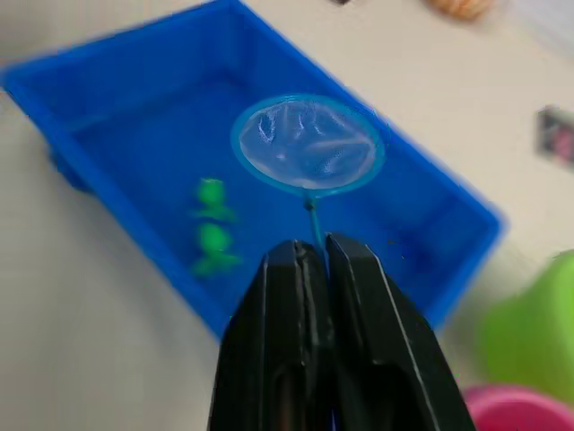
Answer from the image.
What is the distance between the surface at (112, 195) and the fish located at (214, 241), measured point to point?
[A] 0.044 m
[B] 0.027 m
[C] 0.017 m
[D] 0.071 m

D

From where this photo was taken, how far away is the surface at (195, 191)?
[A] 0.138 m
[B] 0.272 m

B

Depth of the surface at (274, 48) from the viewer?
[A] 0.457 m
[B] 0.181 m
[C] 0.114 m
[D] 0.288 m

D

